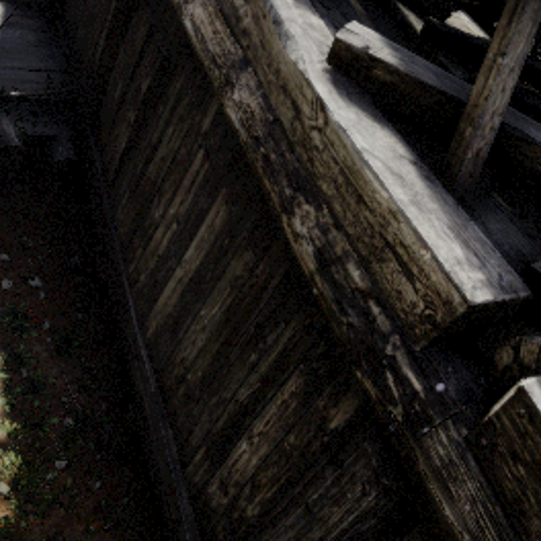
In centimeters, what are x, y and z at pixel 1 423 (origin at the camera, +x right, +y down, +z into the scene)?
(-196, 106, 523)

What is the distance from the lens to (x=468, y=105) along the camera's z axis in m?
3.25

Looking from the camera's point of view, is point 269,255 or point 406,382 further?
point 269,255

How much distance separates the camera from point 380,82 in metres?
3.70

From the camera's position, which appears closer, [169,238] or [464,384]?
[464,384]

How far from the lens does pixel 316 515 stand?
3511 mm

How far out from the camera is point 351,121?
3.45 meters

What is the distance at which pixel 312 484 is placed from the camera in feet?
11.9

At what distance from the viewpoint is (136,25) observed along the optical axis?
5.84 meters

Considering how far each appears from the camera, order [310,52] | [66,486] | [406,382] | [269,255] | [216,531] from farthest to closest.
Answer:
[66,486] > [216,531] > [269,255] > [310,52] > [406,382]

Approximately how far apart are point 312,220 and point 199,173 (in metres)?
1.59

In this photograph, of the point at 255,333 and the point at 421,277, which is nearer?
the point at 421,277

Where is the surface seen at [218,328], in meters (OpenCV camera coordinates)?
(-0.34, 0.36, 4.61)

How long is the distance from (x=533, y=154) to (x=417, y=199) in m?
0.83

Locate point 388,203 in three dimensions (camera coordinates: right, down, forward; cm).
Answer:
(57, -33, 313)

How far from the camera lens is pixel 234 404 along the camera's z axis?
4405 millimetres

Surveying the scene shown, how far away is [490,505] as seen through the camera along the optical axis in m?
2.70

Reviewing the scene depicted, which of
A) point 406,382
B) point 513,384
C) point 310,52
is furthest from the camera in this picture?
point 310,52

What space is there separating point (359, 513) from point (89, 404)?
3.07 m

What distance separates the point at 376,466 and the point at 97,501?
9.00 feet

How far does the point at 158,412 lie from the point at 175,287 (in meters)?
0.94

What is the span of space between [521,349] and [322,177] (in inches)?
53.7

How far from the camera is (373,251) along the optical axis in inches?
127
